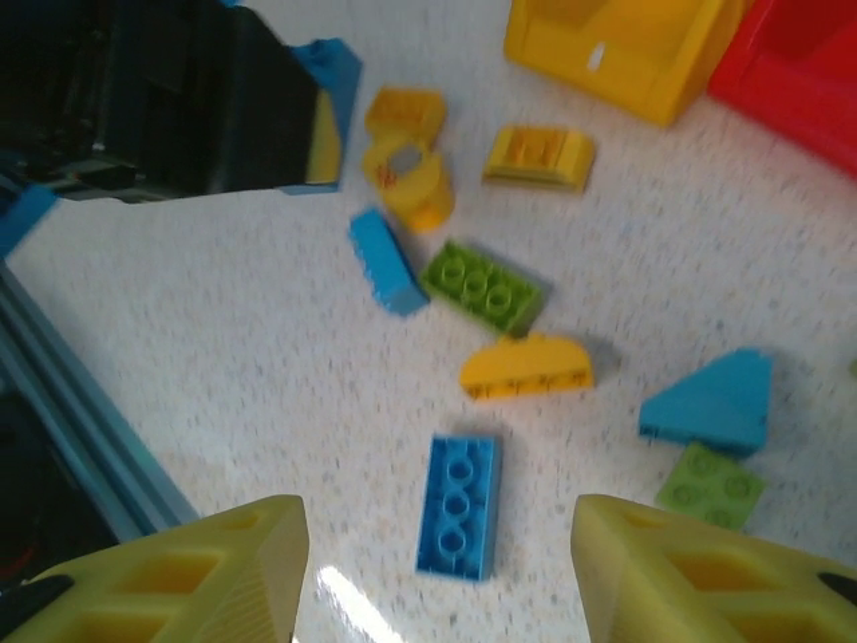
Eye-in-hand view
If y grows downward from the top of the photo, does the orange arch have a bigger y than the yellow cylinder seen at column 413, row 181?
yes

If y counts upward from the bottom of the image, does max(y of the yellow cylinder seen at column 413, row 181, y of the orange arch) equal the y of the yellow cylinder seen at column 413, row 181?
yes

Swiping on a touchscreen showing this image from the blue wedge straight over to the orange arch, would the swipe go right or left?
left

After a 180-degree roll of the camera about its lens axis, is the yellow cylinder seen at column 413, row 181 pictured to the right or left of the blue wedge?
right

